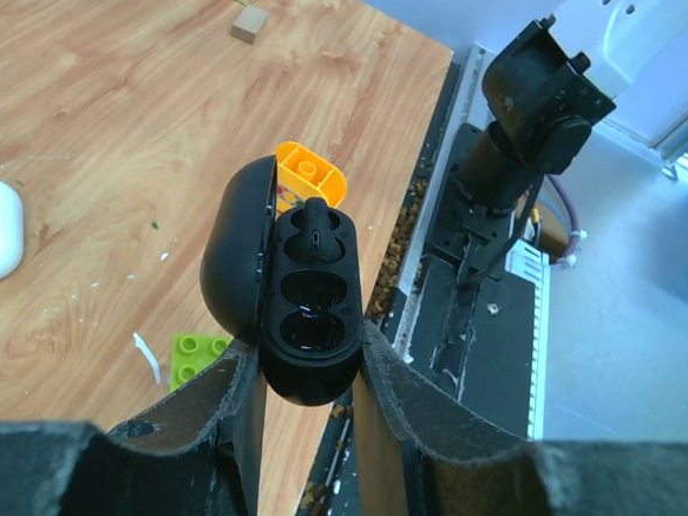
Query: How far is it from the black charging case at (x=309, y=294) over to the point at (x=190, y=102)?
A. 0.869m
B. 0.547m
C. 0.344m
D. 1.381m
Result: C
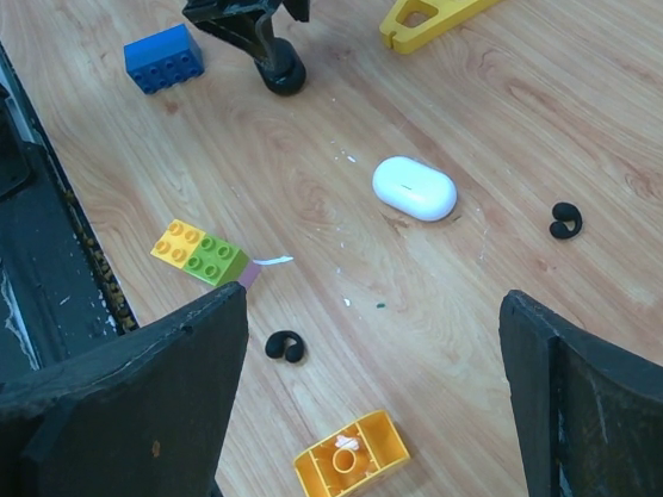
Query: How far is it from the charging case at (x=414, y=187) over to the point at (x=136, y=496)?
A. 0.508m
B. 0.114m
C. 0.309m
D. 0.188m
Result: C
